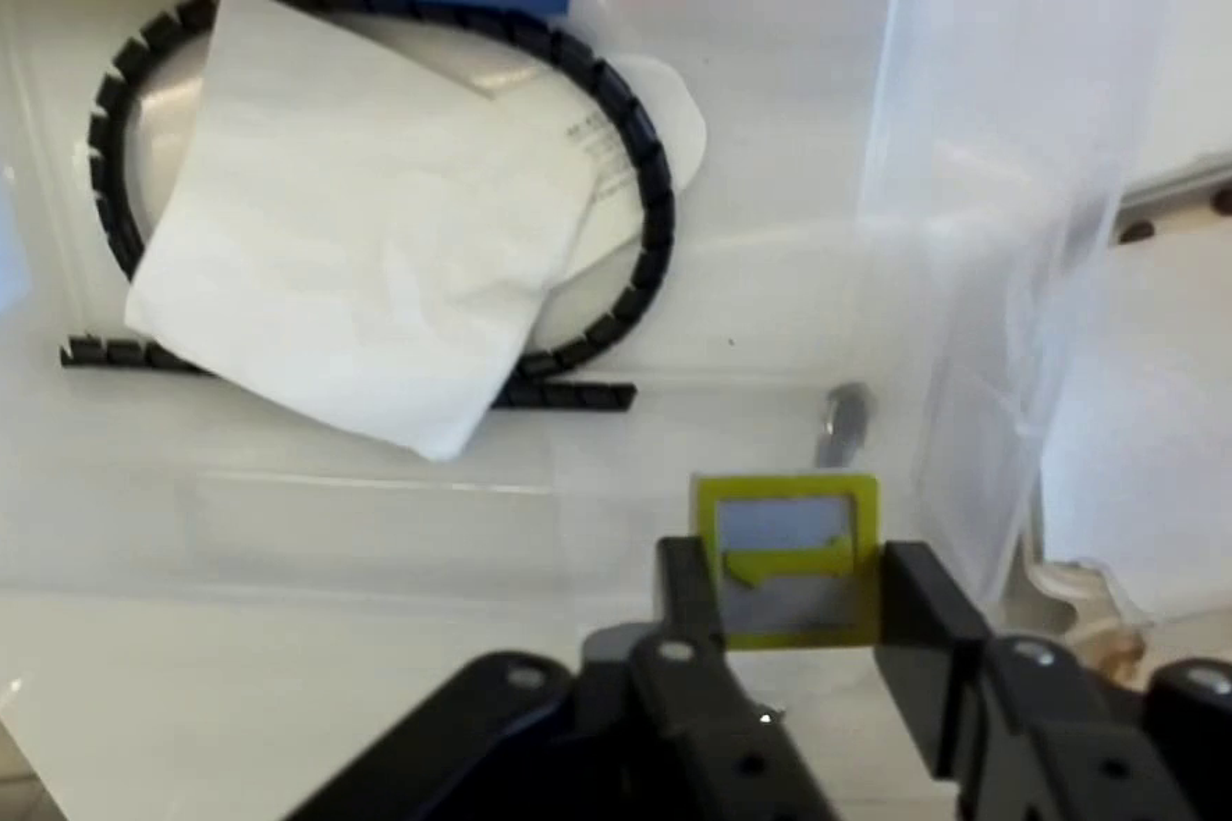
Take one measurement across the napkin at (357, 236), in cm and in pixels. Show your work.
Real size ~ 12.2 cm
Edges: (187, 158), (534, 319)
Size in pixels = sqrt((534 - 187)**2 + (319 - 158)**2) = 383 px
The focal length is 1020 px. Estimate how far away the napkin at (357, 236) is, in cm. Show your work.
Depth = focal length * real size / size in pixels = 1020 * 12.2 / 383 = 32.5 cm
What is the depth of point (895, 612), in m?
0.157
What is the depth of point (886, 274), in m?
0.345
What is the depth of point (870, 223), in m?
0.336
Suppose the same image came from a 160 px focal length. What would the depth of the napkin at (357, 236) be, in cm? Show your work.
Depth = focal length * real size / size in pixels = 160 * 12.2 / 383 = 5.1 cm
